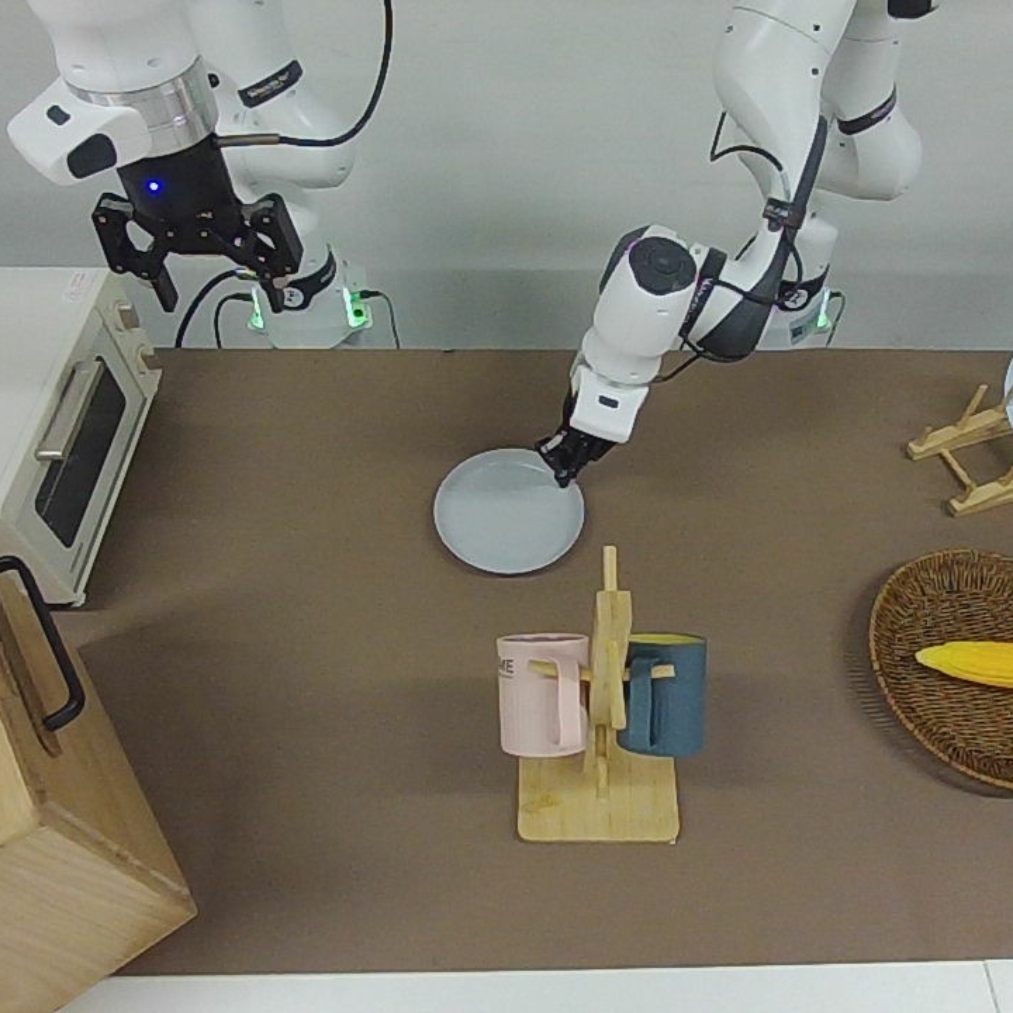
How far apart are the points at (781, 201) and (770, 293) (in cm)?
9.1
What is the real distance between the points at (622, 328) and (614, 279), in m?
0.05
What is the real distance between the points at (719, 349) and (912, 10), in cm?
38.4
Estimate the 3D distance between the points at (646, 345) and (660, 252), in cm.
9.0
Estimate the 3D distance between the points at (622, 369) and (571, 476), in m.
0.23
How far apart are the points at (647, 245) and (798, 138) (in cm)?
18.6
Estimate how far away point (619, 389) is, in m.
0.91
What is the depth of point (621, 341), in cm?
86.5
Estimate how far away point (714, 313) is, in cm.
90.6
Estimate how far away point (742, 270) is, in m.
0.91
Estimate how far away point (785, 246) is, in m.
0.89
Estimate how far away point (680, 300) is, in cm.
83.4
